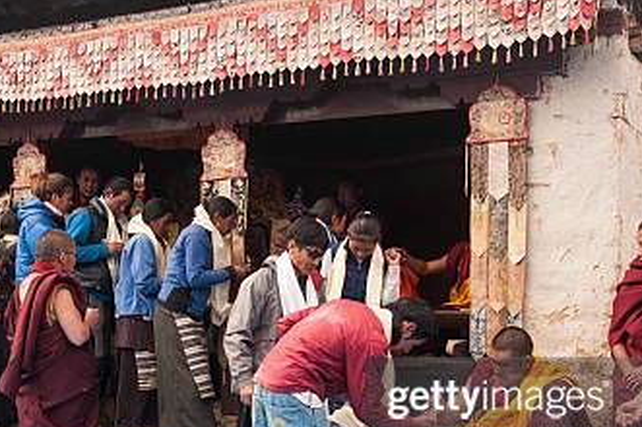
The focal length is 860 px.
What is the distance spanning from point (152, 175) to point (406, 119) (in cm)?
317

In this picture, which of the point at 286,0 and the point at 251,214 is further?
the point at 251,214

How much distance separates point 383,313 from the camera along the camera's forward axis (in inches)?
177

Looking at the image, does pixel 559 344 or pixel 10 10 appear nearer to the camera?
pixel 559 344

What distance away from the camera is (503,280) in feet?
19.0

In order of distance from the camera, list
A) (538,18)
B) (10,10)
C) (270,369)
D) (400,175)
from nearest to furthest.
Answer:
1. (270,369)
2. (538,18)
3. (10,10)
4. (400,175)

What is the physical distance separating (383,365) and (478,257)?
1.99 meters

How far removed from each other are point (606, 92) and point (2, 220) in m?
4.85

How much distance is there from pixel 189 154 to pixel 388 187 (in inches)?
98.4

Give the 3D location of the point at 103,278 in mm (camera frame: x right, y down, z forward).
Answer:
(-1633, 486, 6359)

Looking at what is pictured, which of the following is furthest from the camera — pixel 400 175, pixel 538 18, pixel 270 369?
pixel 400 175

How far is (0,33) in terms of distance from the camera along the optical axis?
27.6 feet

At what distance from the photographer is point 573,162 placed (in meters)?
5.74

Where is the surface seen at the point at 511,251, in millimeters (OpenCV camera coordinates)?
(1245, 255, 5770)

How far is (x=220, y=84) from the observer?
6627 mm

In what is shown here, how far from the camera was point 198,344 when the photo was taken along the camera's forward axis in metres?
5.81

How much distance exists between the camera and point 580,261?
5.70 m

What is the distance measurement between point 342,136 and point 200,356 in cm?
507

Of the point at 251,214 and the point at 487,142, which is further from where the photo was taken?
the point at 251,214

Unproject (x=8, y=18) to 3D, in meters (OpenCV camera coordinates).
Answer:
(-3.00, -1.87, 8.23)

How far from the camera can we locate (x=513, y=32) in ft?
17.9

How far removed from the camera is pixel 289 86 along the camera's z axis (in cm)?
664

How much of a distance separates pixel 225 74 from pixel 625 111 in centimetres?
276
